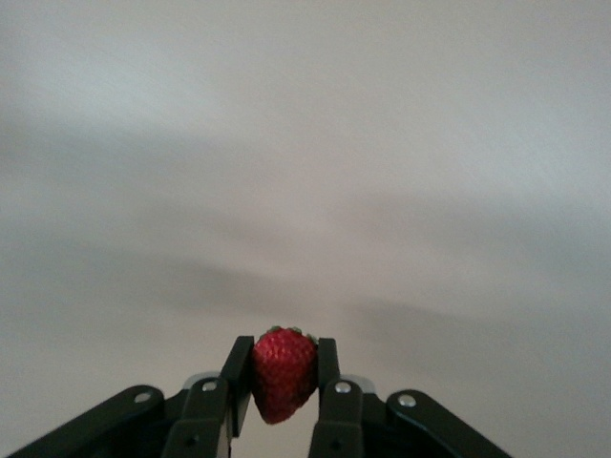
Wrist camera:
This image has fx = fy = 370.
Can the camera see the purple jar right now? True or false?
false
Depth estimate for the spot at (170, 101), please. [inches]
8.7 in
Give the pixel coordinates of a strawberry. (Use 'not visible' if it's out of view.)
(284, 373)
